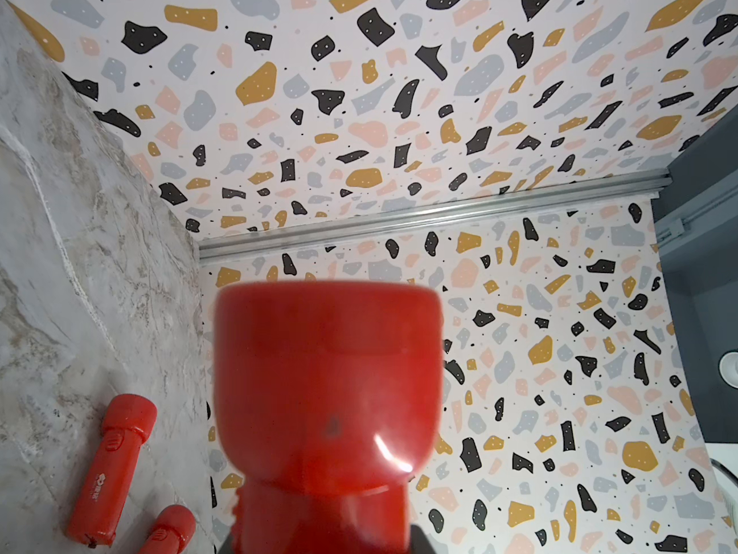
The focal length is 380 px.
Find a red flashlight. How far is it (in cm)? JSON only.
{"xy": [130, 413], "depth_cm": 36.3}
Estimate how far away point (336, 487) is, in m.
0.066
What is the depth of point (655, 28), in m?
0.470
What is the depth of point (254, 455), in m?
0.068
